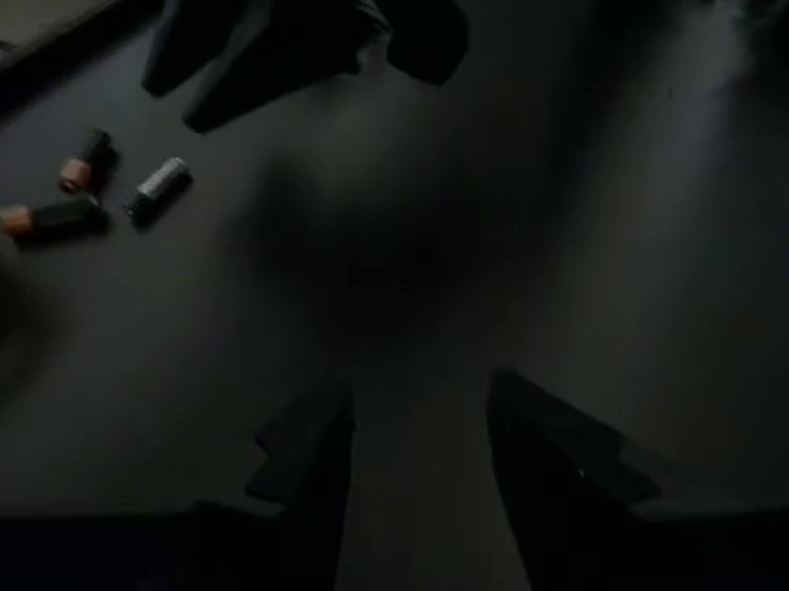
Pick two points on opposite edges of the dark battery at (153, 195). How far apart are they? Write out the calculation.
Real size ~ 4.2 cm
Edges: (130, 217), (186, 164)
Size in the image = sqrt((186 - 130)**2 + (217 - 164)**2) = 77 px
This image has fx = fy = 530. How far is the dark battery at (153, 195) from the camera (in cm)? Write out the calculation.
Depth = focal length * real size / size in the image = 530 * 4.2 / 77 = 28.9 cm
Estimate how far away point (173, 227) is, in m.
0.272
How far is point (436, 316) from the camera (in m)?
0.221
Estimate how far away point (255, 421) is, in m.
0.199
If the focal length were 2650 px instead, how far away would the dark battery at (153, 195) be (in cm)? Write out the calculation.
Depth = focal length * real size / size in the image = 2650 * 4.2 / 77 = 144.5 cm
